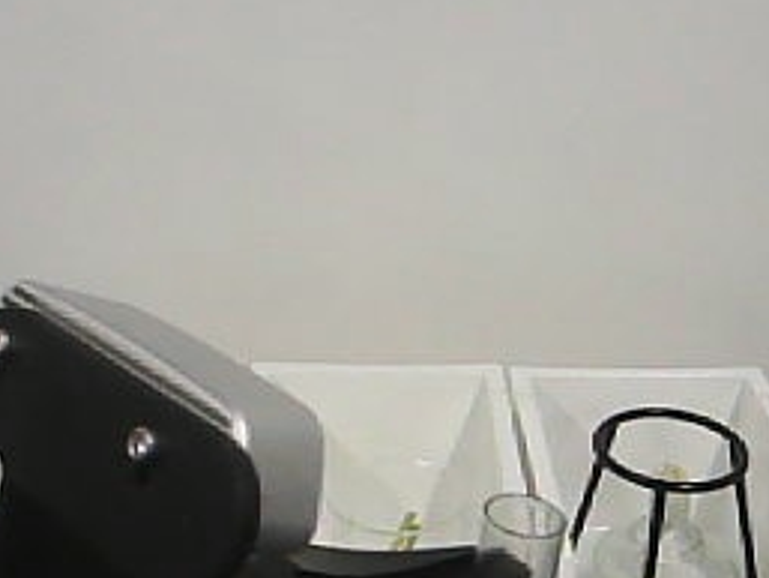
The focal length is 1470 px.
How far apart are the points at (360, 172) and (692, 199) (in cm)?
20.6
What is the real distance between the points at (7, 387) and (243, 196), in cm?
67.5
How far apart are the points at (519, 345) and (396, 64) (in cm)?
20.4
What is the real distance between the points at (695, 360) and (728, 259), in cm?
7.2
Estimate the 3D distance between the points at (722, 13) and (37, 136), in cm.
41.8
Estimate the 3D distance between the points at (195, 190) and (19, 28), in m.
0.143
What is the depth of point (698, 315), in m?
0.945
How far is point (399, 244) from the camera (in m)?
0.930
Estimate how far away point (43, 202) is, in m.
0.918
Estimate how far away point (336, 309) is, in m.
0.952
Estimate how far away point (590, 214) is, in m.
0.917
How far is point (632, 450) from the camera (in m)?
0.899
